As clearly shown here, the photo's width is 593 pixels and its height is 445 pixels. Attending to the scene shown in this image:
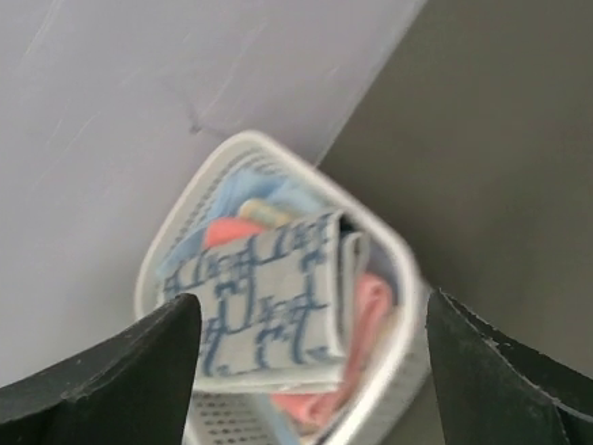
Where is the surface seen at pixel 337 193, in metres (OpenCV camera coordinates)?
(0.033, -0.023, 0.424)

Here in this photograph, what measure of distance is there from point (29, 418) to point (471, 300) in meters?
0.379

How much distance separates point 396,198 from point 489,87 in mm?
129

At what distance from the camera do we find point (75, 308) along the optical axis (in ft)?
2.061

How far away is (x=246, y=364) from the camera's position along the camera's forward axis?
15.95 inches

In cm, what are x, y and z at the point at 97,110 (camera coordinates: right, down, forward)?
(-19.8, -11.1, 54.1)

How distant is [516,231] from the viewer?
39.8cm

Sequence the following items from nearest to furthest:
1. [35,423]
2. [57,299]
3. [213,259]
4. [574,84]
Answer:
[35,423] → [574,84] → [213,259] → [57,299]

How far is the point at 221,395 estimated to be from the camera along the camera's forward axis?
47.8 centimetres

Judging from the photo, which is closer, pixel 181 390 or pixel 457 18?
pixel 181 390

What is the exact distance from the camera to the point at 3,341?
606mm

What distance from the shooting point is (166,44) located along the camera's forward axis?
542mm

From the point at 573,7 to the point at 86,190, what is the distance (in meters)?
0.498

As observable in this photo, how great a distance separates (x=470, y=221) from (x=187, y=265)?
0.276 meters

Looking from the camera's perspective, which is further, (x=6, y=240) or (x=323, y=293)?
(x=6, y=240)

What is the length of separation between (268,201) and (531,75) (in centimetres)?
27.7

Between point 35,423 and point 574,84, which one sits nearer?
point 35,423

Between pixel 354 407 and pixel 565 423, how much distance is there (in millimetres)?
289

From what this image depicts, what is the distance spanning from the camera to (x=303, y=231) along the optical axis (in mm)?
410

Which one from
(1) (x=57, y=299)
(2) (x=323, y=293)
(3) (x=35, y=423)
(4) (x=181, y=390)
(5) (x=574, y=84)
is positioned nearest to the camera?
(3) (x=35, y=423)

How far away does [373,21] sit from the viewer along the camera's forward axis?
2.083 feet

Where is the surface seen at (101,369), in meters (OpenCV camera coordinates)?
(-0.033, 0.025, 0.090)

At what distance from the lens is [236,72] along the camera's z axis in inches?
23.15
